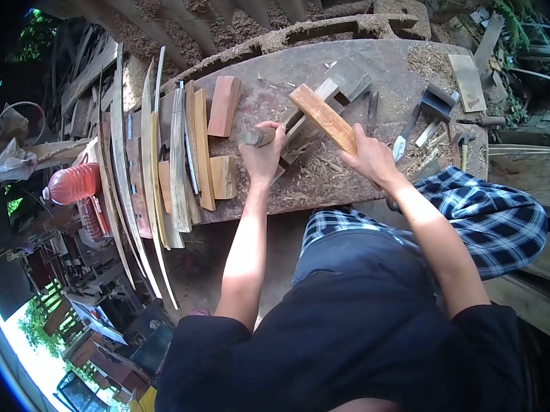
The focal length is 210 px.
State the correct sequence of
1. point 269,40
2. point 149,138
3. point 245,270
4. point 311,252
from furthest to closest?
point 149,138
point 269,40
point 311,252
point 245,270

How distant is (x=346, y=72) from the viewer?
0.446 metres

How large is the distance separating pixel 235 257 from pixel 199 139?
39.7 cm

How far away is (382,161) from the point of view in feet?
1.152

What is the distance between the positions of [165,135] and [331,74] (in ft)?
1.836

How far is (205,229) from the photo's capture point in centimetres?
147.9

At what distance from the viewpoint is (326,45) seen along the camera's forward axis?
0.459 meters

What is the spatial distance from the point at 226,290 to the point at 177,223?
1.349 ft

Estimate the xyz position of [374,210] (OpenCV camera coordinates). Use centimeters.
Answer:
(57.7, 2.4, 113.8)

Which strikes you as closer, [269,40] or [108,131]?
[269,40]

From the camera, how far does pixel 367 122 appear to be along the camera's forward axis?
0.495m

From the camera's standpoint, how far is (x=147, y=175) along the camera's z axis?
67.2cm

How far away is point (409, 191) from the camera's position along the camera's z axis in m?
0.306

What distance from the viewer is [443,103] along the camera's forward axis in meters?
0.409

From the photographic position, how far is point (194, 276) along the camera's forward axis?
1.639m

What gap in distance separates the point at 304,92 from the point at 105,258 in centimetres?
199.5

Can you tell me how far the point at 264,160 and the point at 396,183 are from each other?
0.237 meters

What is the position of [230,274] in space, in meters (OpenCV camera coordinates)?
(-0.078, 0.117, 0.347)

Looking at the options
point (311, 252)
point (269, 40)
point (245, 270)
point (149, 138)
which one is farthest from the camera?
point (149, 138)

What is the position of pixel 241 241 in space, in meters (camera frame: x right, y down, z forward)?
(-0.060, 0.061, 0.364)

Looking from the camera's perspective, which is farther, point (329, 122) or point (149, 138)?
point (149, 138)

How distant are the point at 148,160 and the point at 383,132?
77.1 cm

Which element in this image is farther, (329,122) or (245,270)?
(329,122)
